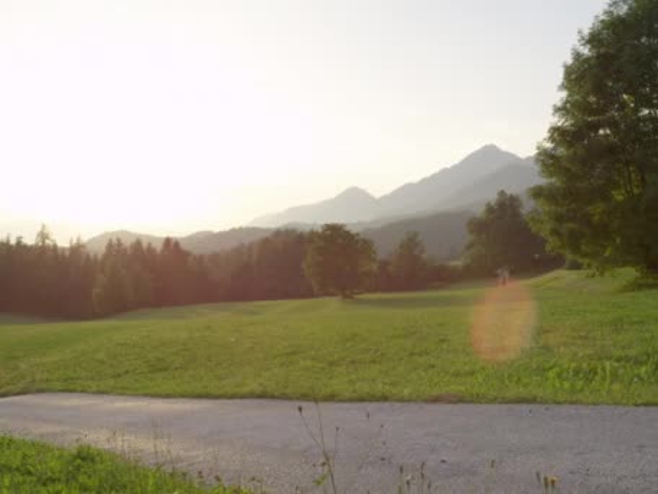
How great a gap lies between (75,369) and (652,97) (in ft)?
105

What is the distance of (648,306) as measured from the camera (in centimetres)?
2275

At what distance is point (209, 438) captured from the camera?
1139 cm

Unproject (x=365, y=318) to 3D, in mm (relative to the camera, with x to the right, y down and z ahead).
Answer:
(2089, 4124, 34878)

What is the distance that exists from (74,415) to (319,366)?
26.1ft

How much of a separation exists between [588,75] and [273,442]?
29782 millimetres

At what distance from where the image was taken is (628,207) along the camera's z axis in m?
31.4

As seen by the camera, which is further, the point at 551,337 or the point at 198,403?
the point at 551,337

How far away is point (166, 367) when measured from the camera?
2460cm

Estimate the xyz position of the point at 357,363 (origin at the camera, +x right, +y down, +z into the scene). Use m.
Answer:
(0.93, 3.91, 20.34)

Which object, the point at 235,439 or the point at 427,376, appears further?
the point at 427,376

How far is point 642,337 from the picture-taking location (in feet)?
56.8

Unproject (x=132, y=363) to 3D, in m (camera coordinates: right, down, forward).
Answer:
(-8.78, 5.18, 26.24)

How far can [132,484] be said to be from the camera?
758 centimetres

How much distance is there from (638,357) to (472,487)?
31.9 ft

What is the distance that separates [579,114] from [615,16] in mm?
5529

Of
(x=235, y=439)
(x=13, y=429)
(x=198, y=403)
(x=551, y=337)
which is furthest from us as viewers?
(x=551, y=337)

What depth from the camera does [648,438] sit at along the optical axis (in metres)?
8.92

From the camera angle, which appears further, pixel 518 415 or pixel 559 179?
pixel 559 179

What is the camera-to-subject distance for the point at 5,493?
7.10m

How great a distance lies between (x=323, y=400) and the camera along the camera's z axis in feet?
48.9

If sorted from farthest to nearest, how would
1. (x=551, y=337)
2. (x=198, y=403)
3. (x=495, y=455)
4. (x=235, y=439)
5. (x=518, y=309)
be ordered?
1. (x=518, y=309)
2. (x=551, y=337)
3. (x=198, y=403)
4. (x=235, y=439)
5. (x=495, y=455)

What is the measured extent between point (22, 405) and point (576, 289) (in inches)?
1448
